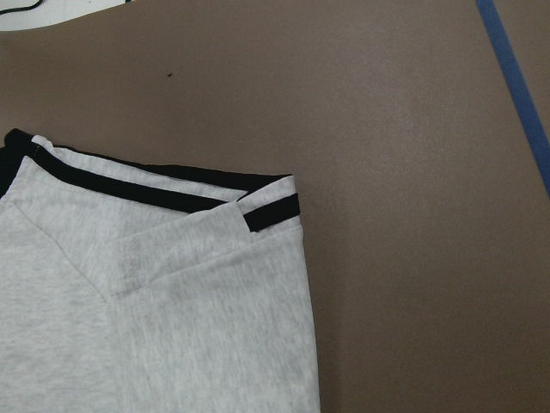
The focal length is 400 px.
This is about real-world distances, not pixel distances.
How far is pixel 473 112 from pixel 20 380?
1.027ft

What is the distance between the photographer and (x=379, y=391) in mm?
200

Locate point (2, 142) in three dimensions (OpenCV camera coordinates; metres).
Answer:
(-0.207, -0.048, 0.300)

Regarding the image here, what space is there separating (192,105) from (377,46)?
130 millimetres

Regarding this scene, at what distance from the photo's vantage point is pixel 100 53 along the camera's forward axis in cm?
30.6

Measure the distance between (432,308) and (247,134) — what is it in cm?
15.1

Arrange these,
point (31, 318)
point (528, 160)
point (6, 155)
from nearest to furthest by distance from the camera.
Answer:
1. point (528, 160)
2. point (31, 318)
3. point (6, 155)

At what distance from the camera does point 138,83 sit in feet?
0.952

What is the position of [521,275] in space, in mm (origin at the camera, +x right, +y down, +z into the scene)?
(125, 36, 203)

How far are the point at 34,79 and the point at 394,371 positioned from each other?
32.9cm

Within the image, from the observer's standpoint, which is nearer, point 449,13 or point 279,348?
point 279,348

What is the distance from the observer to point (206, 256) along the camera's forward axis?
228 mm

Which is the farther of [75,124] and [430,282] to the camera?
[75,124]

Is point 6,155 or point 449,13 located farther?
point 6,155

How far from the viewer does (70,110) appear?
0.295 meters

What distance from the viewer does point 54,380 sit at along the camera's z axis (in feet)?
0.761

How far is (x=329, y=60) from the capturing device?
0.265m

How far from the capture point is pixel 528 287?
0.201m

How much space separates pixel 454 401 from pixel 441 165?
4.87 inches

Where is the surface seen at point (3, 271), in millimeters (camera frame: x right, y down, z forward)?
(-180, 44, 262)

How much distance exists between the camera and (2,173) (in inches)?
11.14

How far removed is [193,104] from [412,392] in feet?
0.721

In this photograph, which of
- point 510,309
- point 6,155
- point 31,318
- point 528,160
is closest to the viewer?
point 510,309
